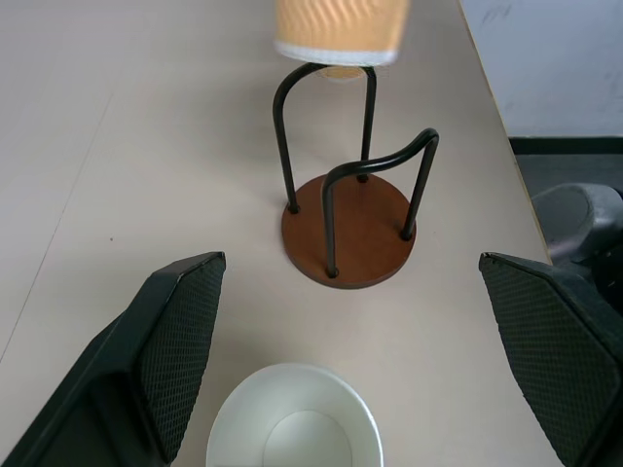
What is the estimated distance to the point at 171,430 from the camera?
0.070m

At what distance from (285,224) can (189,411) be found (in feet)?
0.754

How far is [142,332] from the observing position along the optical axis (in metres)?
0.063

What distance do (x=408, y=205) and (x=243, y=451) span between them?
0.206 meters

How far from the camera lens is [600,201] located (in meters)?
0.393

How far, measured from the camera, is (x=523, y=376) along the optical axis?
0.084 m

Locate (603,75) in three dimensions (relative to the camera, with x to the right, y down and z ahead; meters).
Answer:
(0.744, -0.413, 0.969)

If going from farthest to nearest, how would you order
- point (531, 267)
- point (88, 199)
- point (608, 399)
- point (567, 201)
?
point (567, 201) > point (88, 199) > point (531, 267) > point (608, 399)

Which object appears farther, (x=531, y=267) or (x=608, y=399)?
(x=531, y=267)

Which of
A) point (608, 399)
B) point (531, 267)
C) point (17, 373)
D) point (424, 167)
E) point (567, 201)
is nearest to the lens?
point (608, 399)

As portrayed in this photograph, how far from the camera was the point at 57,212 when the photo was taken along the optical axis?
1.085ft

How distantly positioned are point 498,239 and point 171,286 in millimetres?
282

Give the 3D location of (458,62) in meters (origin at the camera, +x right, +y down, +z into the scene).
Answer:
(0.154, -0.183, 0.401)

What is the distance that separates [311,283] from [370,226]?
63mm

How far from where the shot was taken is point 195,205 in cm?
32.2

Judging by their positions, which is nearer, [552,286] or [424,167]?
[552,286]

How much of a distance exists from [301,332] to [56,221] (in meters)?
0.234

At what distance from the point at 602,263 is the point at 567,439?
0.390 m

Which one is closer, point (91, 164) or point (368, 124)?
point (368, 124)

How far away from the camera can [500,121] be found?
1.186 feet

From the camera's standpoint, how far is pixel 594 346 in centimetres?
6.1

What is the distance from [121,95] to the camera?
402 mm

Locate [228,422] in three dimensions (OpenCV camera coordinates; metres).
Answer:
(-0.038, 0.085, 0.172)
